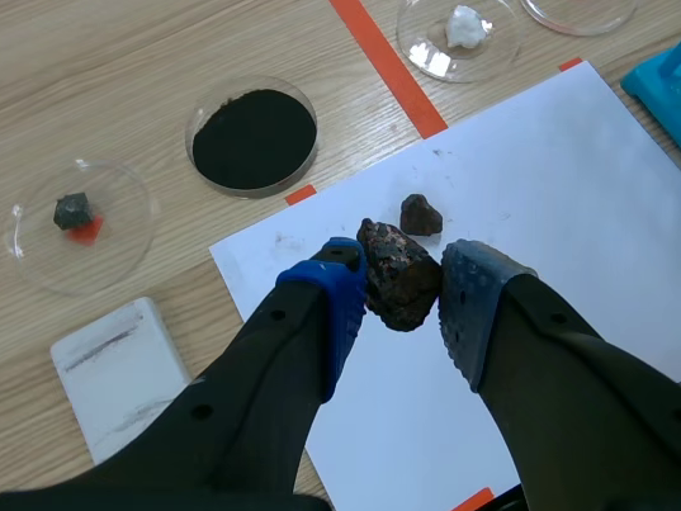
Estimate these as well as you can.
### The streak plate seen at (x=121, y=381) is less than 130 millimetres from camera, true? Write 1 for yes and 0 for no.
0

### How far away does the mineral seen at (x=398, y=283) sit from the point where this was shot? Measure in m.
0.131 metres

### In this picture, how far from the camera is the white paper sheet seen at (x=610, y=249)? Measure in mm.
303 millimetres

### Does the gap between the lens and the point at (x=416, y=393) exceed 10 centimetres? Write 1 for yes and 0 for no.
1

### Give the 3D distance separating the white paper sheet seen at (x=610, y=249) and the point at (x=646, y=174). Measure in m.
0.062 metres

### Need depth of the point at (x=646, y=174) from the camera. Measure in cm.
31.9 centimetres

